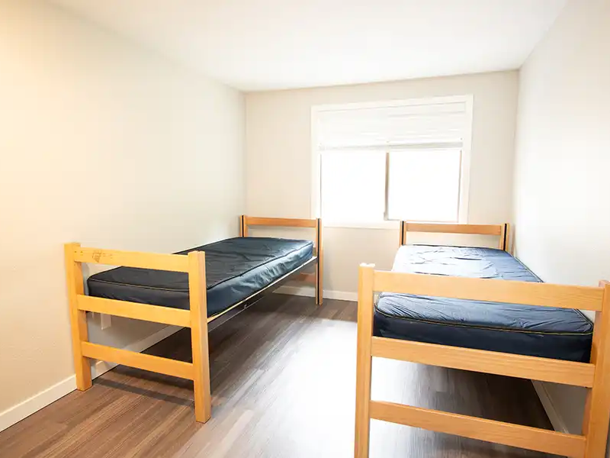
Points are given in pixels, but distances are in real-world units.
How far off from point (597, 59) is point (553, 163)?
2.13ft

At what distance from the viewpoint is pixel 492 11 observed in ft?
6.79

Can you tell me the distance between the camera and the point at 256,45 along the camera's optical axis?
2592mm

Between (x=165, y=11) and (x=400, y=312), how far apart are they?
2.06 metres

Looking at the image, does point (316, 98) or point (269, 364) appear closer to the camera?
point (269, 364)

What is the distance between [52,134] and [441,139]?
3052 mm

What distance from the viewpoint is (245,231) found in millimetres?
3994

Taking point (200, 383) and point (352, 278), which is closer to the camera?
point (200, 383)

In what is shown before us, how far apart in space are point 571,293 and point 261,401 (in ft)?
5.16

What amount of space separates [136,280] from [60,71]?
1.24 metres

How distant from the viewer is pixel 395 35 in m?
2.40

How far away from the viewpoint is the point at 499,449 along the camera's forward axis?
5.42 ft

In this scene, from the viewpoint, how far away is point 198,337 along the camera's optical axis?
183 cm

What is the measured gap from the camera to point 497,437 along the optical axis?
1.38 metres

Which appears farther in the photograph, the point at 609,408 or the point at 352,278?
the point at 352,278

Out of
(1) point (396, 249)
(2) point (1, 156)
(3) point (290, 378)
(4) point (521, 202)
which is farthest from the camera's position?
(1) point (396, 249)

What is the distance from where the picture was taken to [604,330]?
125 centimetres

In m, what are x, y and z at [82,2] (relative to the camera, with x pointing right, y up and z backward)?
(-1.20, 1.22, -1.98)

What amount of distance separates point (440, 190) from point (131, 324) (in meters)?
2.92

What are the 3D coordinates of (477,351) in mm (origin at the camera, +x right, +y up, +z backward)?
(655, -464, -1384)

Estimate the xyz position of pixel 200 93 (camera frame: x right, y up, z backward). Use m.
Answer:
(-0.93, 1.20, -3.25)

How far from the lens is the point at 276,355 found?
2.62 m

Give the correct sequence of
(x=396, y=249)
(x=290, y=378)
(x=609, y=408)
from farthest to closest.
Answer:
(x=396, y=249) → (x=290, y=378) → (x=609, y=408)
